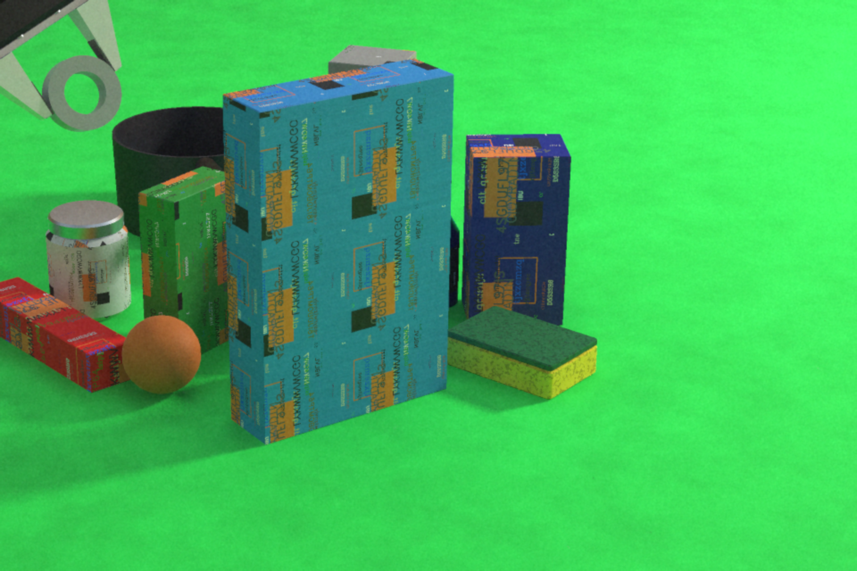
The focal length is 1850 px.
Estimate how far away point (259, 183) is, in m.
1.412
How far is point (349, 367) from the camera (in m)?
1.525
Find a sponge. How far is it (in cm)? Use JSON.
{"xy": [521, 351], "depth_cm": 159.3}
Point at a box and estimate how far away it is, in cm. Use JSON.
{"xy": [187, 253], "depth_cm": 160.2}
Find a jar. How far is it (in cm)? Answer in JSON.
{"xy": [89, 258], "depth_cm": 168.5}
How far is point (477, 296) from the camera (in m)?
1.708
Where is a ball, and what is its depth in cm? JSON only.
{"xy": [161, 354], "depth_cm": 154.3}
